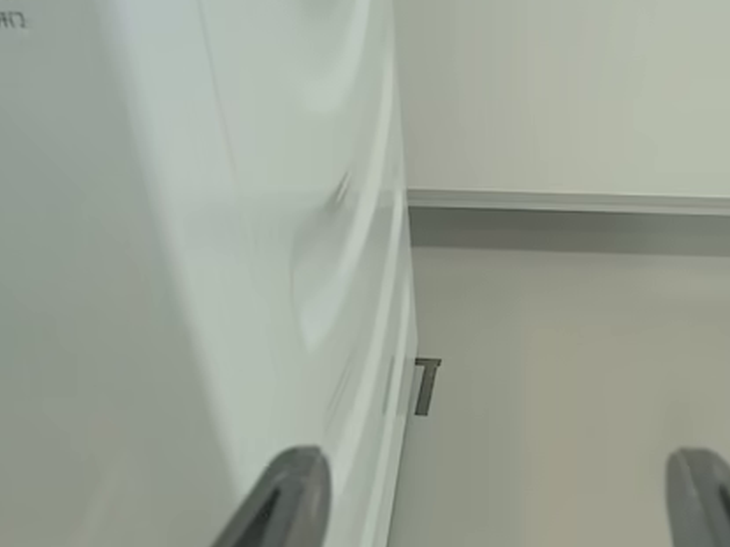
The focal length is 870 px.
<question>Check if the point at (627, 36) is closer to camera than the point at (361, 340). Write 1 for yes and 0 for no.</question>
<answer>0</answer>
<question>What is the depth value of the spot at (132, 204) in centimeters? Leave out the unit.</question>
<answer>23.9</answer>
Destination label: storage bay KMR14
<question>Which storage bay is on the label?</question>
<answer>The label says storage bay KMR14.</answer>
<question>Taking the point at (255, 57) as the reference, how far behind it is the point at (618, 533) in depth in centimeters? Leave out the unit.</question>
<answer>26.4</answer>
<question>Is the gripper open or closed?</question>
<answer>Open</answer>
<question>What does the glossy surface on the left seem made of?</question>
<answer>Smooth plastic or painted metal</answer>
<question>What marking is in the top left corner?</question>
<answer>Small dark printed characters</answer>
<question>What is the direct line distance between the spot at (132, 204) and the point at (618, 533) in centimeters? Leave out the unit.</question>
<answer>47.4</answer>
